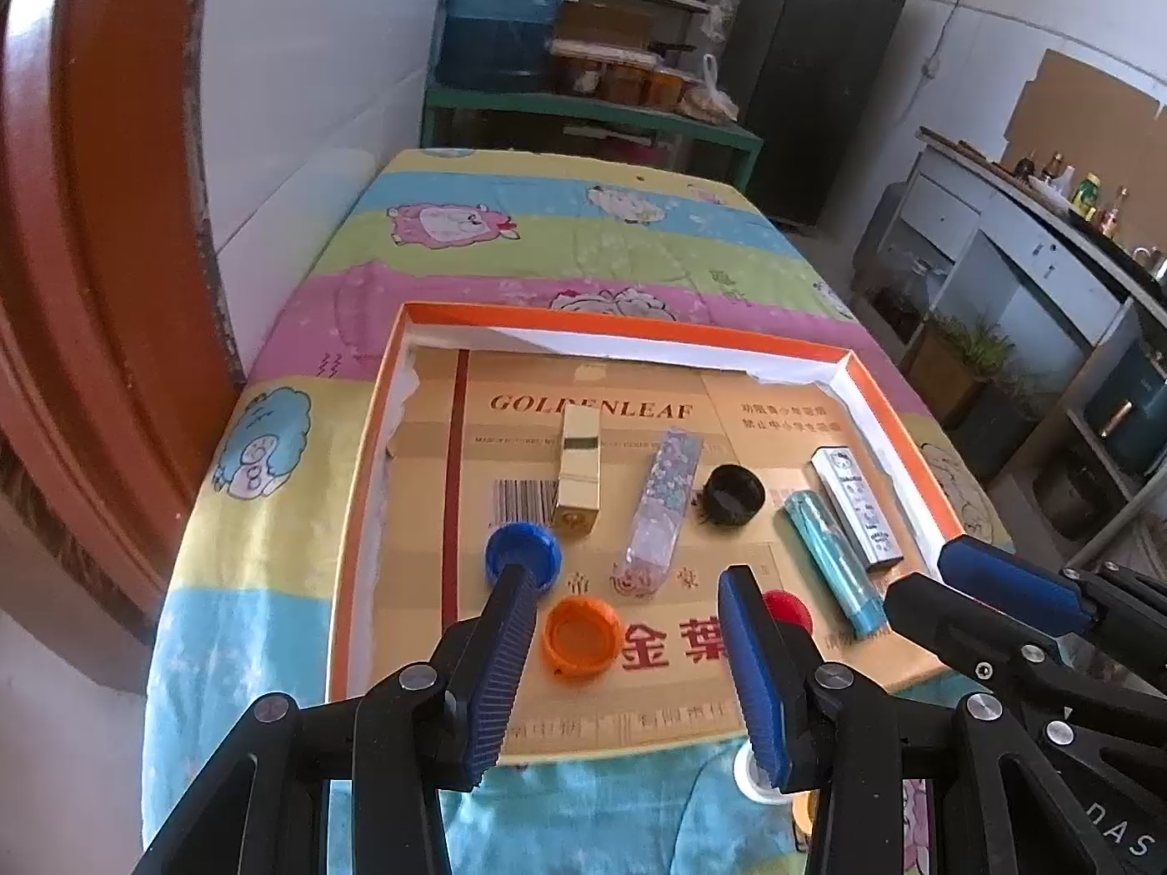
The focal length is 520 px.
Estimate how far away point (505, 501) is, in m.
0.22
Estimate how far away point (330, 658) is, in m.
0.13
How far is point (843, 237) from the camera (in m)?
2.27
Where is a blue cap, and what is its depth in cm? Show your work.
Location: (517, 544)
Edge pixels: (485, 549), (561, 565)
Size in pixels = √((561 - 485)² + (565 - 549)²) = 78 px
Real size ≈ 3.1 cm
Distance from the camera = focal length · real size / size in pixels = 520 · 3.1 / 78 = 20.7 cm
